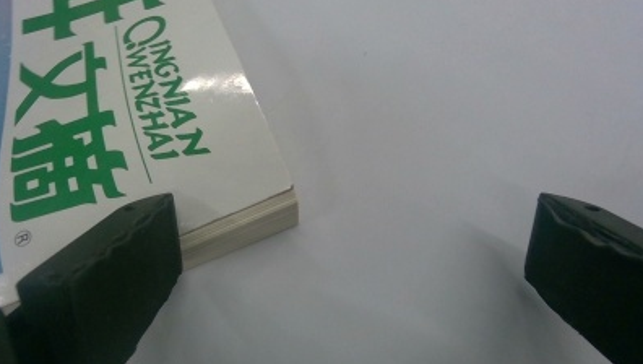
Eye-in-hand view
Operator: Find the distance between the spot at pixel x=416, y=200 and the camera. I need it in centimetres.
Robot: 11.2 cm
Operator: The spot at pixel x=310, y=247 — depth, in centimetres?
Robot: 10.6 cm
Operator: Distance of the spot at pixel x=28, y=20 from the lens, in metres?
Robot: 0.123 m
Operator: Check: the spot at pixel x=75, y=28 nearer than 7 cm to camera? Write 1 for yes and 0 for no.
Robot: 0
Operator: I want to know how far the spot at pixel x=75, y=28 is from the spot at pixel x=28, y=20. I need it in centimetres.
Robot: 1.9 cm
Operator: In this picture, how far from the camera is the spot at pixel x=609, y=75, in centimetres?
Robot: 13.3 cm
